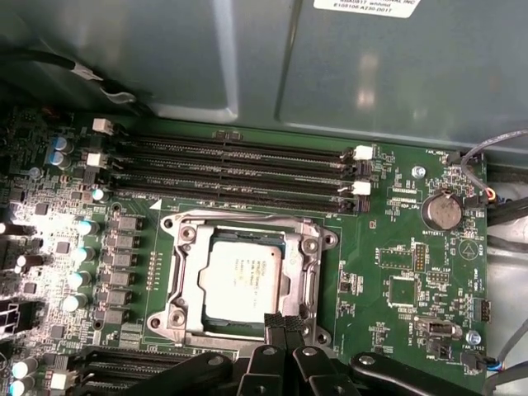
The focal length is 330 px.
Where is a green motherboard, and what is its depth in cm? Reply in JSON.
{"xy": [400, 294], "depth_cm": 18.9}
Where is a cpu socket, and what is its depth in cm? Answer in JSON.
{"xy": [242, 267], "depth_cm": 18.0}
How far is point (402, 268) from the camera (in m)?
0.191
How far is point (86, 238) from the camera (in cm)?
18.7
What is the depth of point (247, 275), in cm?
18.0
